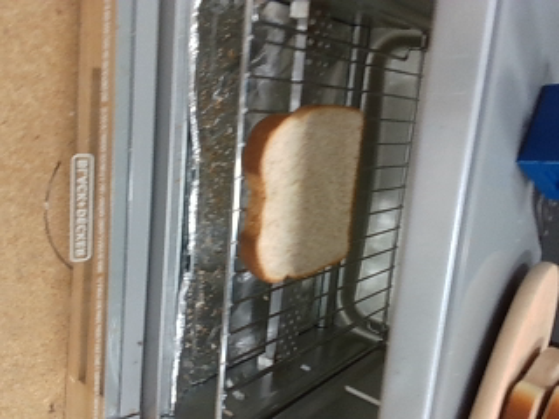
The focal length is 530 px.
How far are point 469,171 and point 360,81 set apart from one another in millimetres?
241

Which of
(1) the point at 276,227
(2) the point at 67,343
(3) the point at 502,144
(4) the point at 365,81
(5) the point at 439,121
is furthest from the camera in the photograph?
(4) the point at 365,81

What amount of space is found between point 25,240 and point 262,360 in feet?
0.650

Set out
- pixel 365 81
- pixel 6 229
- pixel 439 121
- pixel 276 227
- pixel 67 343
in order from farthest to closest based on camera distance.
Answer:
pixel 365 81, pixel 67 343, pixel 6 229, pixel 276 227, pixel 439 121

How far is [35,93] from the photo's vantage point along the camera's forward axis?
1.056ft

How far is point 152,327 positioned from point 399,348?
15.7 centimetres

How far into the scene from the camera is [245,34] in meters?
0.269

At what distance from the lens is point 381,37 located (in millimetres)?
448

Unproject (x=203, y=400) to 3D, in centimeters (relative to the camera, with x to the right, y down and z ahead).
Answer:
(-5.6, 12.9, 35.8)

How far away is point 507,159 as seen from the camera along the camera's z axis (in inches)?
10.66

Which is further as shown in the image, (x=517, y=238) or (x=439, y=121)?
(x=517, y=238)

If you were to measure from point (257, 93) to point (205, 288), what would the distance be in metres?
0.143

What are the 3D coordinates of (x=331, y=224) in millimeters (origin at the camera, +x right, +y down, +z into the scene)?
(28, 11, 340)

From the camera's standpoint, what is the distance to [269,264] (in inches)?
11.69

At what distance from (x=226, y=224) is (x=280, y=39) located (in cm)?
13.7

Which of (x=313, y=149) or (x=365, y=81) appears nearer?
(x=313, y=149)

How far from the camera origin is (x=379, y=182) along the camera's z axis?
0.484 metres

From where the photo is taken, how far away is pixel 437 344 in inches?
9.91

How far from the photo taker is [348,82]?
1.473 ft

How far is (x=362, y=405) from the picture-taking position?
38.4cm

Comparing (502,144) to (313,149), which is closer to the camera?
(502,144)

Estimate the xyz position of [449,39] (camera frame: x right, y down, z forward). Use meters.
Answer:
(0.069, -0.071, 0.228)

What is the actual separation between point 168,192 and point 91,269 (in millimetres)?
62
